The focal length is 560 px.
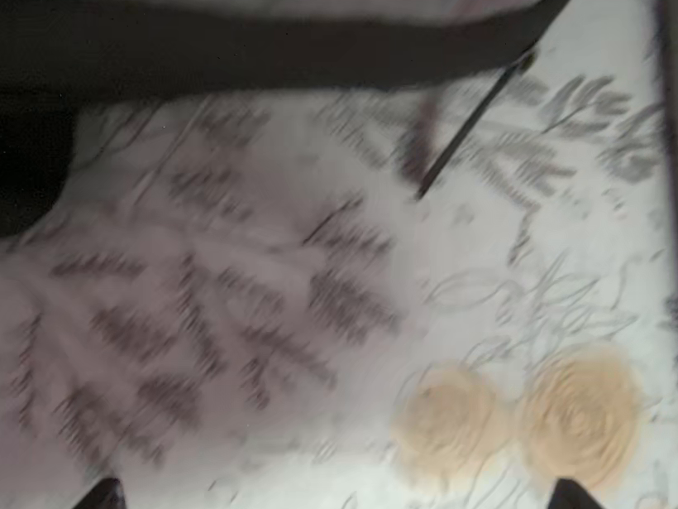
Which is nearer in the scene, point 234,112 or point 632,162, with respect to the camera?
point 234,112

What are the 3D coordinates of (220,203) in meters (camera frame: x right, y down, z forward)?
(-0.025, -0.011, 0.120)

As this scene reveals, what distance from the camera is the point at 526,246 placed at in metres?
0.14

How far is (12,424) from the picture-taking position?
117 millimetres

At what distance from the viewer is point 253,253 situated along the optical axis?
123mm

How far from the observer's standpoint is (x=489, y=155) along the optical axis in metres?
0.13

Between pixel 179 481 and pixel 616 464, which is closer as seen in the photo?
pixel 179 481

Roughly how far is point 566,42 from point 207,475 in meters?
0.13

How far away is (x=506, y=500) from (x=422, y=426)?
0.03 m

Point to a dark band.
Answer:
(84, 49)

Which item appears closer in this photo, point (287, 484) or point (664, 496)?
point (287, 484)

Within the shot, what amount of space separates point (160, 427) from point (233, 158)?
55 millimetres

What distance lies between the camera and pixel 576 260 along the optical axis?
0.14 metres

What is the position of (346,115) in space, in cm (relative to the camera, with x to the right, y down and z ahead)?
(0.2, -3.0, 12.4)

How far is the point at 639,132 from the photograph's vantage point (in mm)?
143

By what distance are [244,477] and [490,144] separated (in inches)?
3.59

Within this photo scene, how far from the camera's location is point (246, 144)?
11.9 cm

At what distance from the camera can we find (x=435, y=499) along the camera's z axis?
0.477 feet
